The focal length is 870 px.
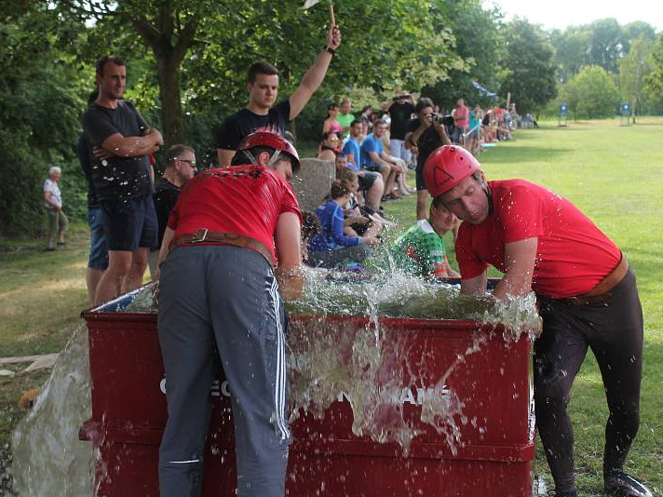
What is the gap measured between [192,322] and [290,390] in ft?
1.86

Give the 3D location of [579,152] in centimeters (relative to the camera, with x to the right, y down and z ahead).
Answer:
(1026, -398, 3601)

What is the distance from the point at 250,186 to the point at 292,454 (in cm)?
120

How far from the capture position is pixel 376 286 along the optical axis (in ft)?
14.8

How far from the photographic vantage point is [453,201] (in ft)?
13.2

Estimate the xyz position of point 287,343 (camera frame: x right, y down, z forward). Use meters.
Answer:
(-0.20, 0.42, 3.83)

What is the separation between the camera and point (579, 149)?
38.4 m

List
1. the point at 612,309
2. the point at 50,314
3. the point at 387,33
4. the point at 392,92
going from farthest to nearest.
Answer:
the point at 392,92 → the point at 387,33 → the point at 50,314 → the point at 612,309

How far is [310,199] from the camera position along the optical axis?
487 inches

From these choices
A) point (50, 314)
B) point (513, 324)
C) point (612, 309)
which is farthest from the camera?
point (50, 314)

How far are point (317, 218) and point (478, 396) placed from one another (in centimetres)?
544

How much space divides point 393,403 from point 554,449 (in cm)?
107

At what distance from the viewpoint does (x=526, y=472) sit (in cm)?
367

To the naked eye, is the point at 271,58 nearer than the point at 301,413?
No

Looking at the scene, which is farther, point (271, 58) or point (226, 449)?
point (271, 58)

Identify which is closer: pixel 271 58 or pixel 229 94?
pixel 271 58

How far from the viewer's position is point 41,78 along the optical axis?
1766cm

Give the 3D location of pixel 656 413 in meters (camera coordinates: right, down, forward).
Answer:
(2.14, 1.09, 5.73)

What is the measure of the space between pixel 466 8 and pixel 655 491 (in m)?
46.3

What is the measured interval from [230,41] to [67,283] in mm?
4197

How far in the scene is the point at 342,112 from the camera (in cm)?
2082

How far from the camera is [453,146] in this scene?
4058 millimetres

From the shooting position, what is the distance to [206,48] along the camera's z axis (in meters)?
14.1
